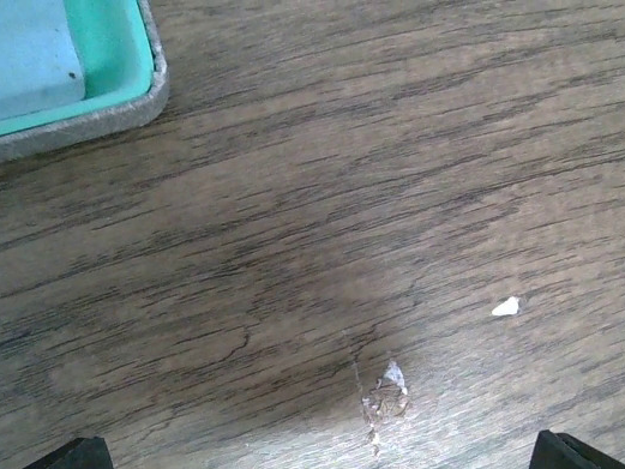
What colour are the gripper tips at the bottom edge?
Black.
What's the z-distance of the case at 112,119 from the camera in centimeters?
9.4 centimeters
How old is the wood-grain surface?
Can't tell from the photo.
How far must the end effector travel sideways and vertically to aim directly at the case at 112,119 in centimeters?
4.2 centimeters left, then 6.3 centimeters up
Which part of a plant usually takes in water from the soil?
The roots.
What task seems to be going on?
Unclear; the gripper isn't holding anything visible.
